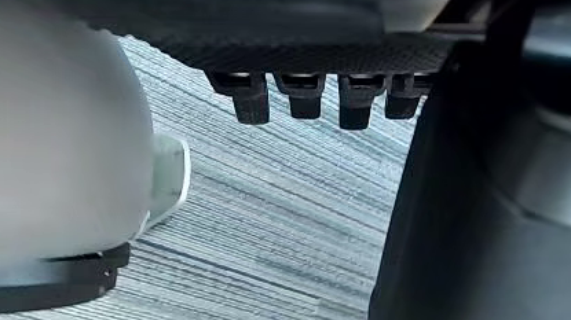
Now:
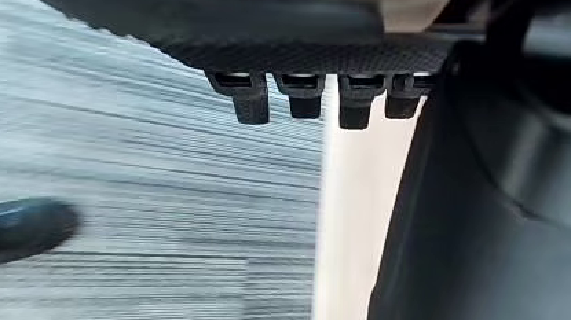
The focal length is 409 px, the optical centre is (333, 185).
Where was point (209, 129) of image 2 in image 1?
[315, 151]
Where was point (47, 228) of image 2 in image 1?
hidden
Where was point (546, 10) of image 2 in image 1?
on the gripper
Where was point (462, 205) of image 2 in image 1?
on the gripper
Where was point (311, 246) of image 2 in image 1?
hidden
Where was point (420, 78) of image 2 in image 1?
on the gripper
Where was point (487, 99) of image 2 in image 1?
on the gripper
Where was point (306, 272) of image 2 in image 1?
out of view
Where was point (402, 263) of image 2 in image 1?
on the gripper
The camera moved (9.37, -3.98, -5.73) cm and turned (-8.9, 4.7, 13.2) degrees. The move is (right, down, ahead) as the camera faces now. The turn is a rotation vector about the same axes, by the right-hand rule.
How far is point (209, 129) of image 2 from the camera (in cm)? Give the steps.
Match in image 1: (315, 151)
Lens distortion: small
With the camera's turn undone = (315, 151) rotated by (8.9, -4.7, -13.2) degrees = (266, 95)
Disparity in x = 266 - 209 = 57 px
Pixels from centre = 266 - 333 = -67 px
Depth = (focal length × move right - pixels from centre × move ahead) / disparity = (409 × 9.37 - (-67) × (-5.73)) / 57 = (3832.33 - 383.91) / 57 = 3448.42 / 57 = 60.5 cm
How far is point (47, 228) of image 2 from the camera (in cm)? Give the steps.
Match in image 1: hidden, so can't triangulate
Depth ≈ 49.2 cm
